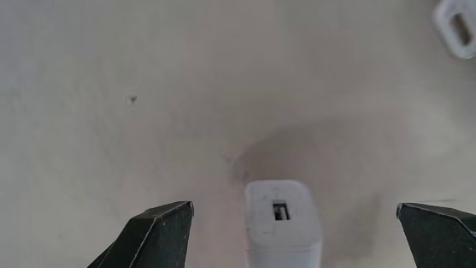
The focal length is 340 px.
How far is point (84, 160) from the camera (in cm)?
10.8
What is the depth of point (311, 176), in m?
0.115
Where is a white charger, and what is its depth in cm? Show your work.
Location: (284, 227)
Endpoints: (248, 264), (320, 263)
Span in pixels = √((320 − 248)² + (264 − 263)²) = 72 px
True span ≈ 2.0 cm
Depth = focal length × true span / span in pixels = 340 × 2.0 / 72 = 9.4 cm
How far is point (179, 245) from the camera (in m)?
0.090
